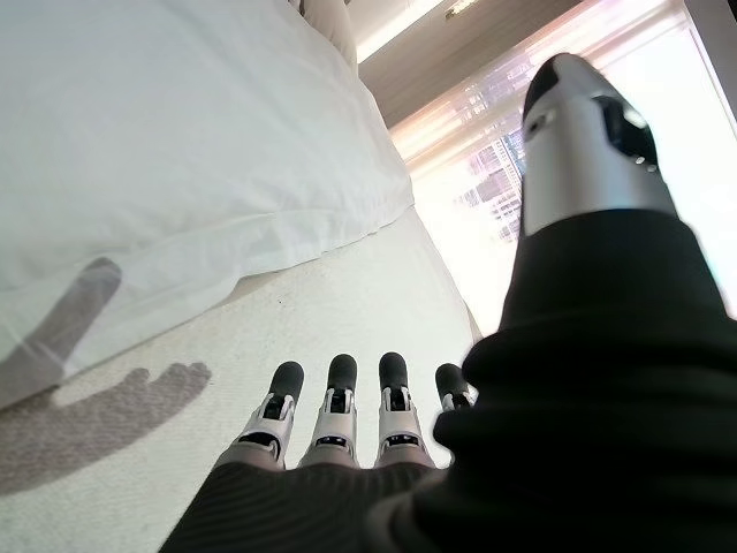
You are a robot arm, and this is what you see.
(1) How far away does the spot at pixel (514, 118) sit from the point where this was shot?
A: 7.7 m
B: 14.7 m
C: 4.0 m
D: 2.1 m
Solution: D: 2.1 m
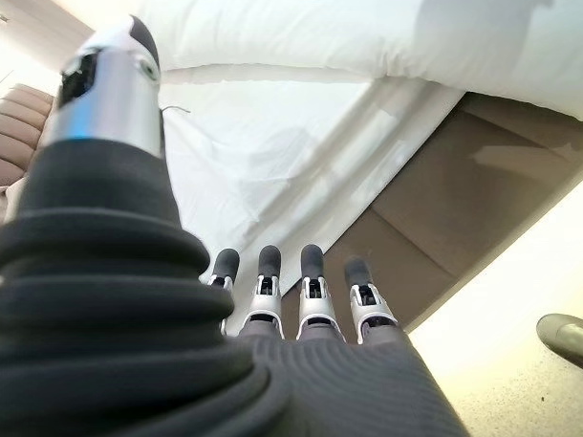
(2) How far away does the sheet at pixel (270, 156) sit from the point where this was shot?
A: 0.9 m
B: 0.5 m
Solution: B: 0.5 m
